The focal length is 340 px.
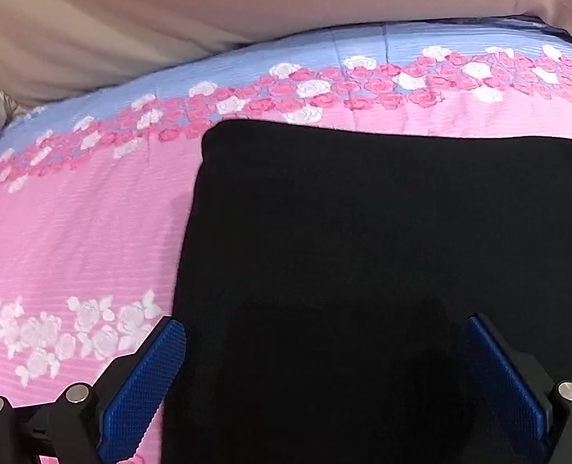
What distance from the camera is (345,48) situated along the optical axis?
15.42 inches

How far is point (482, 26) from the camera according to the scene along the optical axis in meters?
0.38

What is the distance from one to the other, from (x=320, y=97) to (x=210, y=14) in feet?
0.63

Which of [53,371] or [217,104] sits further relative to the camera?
[217,104]

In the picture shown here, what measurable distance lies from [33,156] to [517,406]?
569 mm

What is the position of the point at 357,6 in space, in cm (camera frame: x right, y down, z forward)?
(8.0, -27.4, 35.3)

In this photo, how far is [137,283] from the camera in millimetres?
221

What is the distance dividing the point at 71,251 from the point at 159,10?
0.31 m

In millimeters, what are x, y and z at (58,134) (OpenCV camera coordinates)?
(-345, -140, 427)

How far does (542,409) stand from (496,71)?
1.276 feet

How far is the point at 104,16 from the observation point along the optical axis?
14.13 inches

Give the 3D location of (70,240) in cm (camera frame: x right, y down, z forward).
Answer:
(-19.1, 0.8, 26.6)

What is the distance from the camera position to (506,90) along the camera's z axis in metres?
0.29

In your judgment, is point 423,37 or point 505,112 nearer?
point 505,112

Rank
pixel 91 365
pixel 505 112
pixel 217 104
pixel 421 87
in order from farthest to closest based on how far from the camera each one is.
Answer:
pixel 217 104, pixel 421 87, pixel 505 112, pixel 91 365

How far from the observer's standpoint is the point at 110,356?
0.614 ft

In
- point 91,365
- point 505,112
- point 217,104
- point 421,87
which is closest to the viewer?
point 91,365

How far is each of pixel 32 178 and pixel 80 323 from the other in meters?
0.28

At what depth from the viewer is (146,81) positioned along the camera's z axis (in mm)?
457

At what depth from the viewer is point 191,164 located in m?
0.30

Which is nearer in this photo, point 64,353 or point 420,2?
point 64,353

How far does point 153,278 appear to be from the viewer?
22.0 cm

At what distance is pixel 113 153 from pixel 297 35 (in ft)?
0.94
